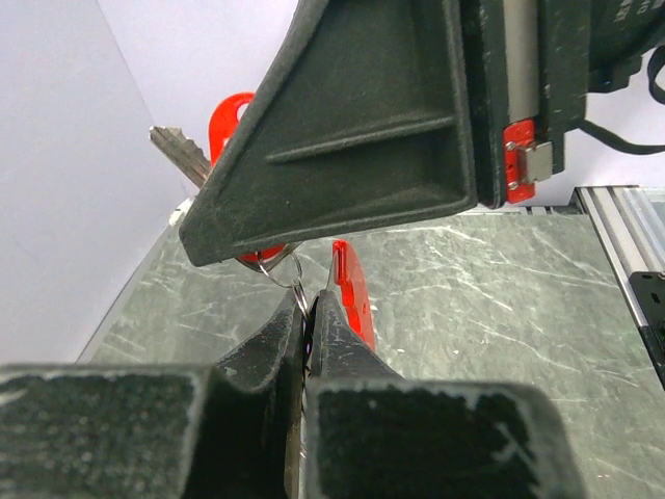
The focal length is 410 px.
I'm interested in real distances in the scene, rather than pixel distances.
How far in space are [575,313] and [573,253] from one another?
0.11 metres

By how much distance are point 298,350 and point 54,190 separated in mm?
582

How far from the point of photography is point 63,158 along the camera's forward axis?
1.791 feet

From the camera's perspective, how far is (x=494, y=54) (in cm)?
8.6

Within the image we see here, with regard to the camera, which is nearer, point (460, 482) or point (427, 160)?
point (460, 482)

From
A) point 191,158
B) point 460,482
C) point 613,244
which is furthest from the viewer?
point 613,244

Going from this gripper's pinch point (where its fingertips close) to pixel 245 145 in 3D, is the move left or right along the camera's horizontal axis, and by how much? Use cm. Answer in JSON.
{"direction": "left", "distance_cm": 2.3}

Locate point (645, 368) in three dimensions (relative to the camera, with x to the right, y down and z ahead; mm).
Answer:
(349, 129, 446)

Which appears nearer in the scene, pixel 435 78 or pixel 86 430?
pixel 86 430

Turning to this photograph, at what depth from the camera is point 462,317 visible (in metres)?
0.53

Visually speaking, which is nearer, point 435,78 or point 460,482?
point 460,482

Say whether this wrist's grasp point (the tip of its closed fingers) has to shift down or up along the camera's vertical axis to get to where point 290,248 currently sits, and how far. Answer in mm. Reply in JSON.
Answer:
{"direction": "up", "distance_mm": 20}

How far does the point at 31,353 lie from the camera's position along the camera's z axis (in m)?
0.52

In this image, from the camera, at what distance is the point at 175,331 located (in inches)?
22.75

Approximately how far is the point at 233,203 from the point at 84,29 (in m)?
0.62

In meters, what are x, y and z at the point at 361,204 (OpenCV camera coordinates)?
(0.008, -0.014, 0.115)

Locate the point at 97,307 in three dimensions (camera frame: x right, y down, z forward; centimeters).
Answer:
(-36.0, 8.4, 62.0)

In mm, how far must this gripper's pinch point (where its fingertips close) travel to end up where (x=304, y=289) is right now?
453

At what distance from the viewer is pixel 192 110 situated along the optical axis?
678 millimetres

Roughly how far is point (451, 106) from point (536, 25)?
0.076 feet

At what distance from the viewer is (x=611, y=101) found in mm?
567

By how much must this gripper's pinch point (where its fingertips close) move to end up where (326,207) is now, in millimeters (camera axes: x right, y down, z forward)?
(-3, -31, -35)

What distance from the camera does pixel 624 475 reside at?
0.38 metres

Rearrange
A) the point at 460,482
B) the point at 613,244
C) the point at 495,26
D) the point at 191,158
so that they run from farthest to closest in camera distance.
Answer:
the point at 613,244
the point at 191,158
the point at 495,26
the point at 460,482

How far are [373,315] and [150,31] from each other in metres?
0.53

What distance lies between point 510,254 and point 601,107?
9.60 inches

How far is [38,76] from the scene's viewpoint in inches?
19.83
